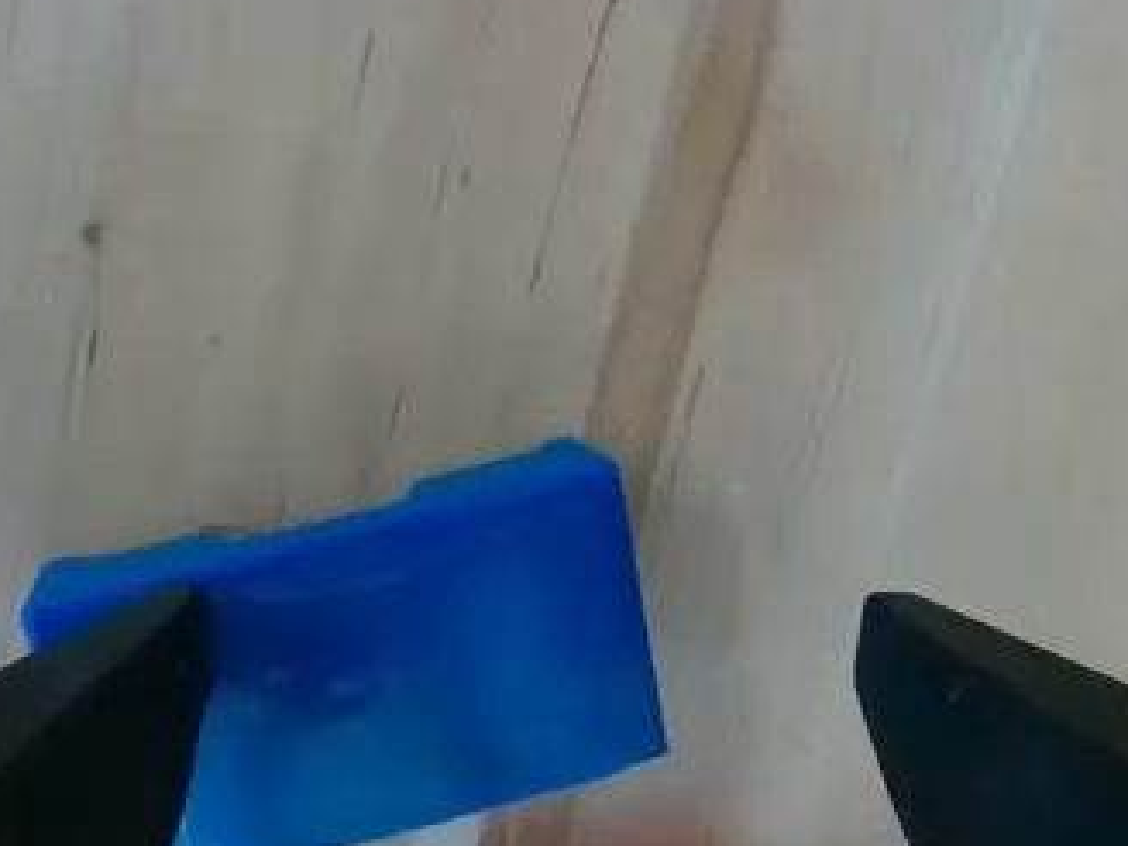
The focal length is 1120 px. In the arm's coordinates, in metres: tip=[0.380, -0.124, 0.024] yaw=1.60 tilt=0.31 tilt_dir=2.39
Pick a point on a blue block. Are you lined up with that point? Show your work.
Blue block: pixel (349, 662)
Spot straight below the gripper: (529, 657)
Error right in the image ≈ -0.018 m
Error up in the image ≈ 0.001 m
Image right, in the arm's axes = (cos(yaw), sin(yaw)) = (cos(1.60), sin(1.60)) = (-0.029, 1.000)
Image up, in the arm's axes = (-sin(yaw), cos(yaw)) = (-1.000, -0.029)
Move = error right · image right + error up · image up = -0.018 · (-0.029, 1.000) + 0.001 · (-1.000, -0.029) = (0.000, -0.018) m
Target = tip + move = (0.380, -0.124) + (0.000, -0.018) = (0.380, -0.142) m
Length of the move = √(0.000² + (-0.018)²) = 0.018 m
Lined up (within 0.02 m)? 0.018 < 0.02, so yes
